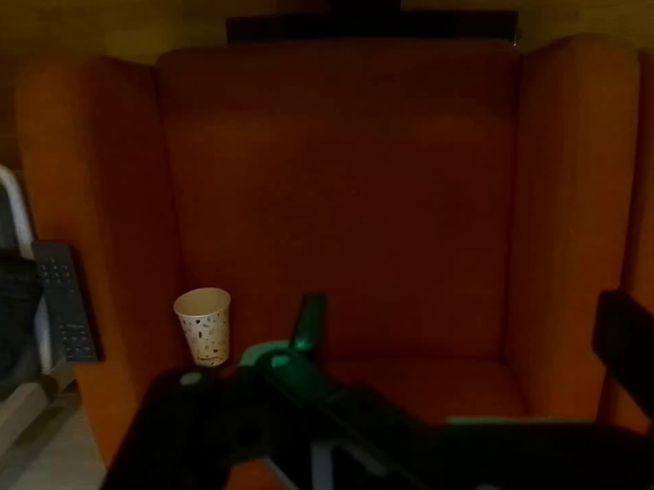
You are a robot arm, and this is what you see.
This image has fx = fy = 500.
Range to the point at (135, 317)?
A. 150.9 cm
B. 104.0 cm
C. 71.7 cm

C

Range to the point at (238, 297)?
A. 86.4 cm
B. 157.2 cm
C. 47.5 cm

A

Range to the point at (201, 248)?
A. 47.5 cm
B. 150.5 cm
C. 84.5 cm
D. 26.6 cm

C

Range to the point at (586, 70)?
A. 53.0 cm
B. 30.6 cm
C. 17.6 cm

A

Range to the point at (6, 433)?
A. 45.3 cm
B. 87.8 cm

B

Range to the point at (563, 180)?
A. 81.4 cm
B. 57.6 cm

B

